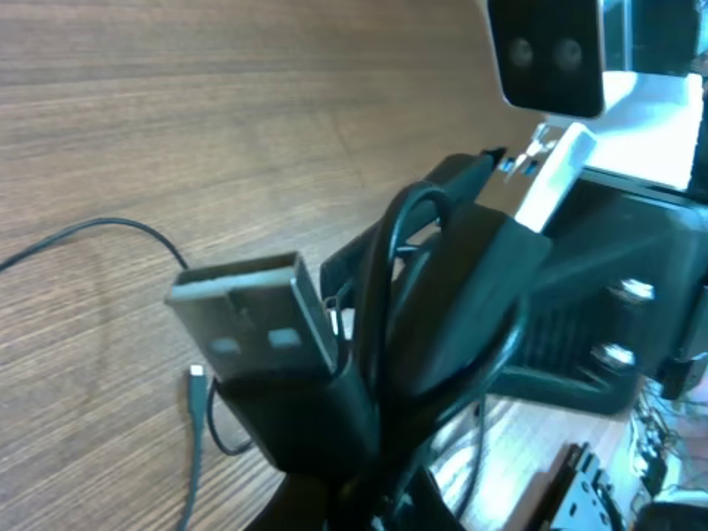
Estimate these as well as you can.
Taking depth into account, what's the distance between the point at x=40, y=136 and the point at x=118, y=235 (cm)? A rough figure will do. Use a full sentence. The actual distance between the point at x=40, y=136 and the point at x=118, y=235 is close to 8 cm.
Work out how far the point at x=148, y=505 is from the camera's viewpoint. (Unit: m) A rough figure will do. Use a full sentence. Along the camera's viewing axis, the point at x=148, y=505 is 0.27 m out.
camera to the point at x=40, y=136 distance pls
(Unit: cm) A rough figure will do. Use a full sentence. The distance between the lens and the point at x=40, y=136 is 31 cm.
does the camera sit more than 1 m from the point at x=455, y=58 No
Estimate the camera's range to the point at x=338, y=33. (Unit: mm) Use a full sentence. From the lens, the point at x=338, y=33 is about 549 mm away.
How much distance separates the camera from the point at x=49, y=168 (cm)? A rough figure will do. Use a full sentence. In this image, the depth of the point at x=49, y=168 is roughly 31 cm.
